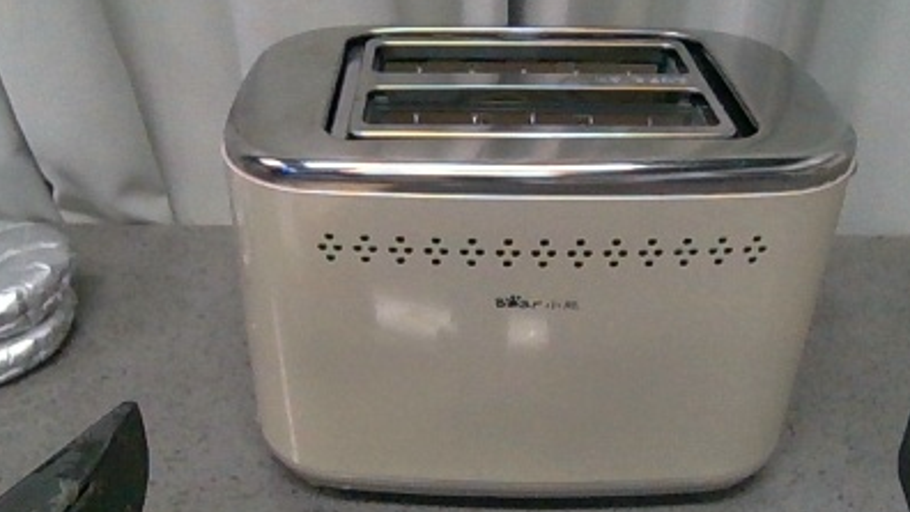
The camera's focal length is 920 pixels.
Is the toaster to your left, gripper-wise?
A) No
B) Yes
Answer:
A)
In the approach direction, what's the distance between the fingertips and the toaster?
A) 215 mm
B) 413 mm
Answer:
A)
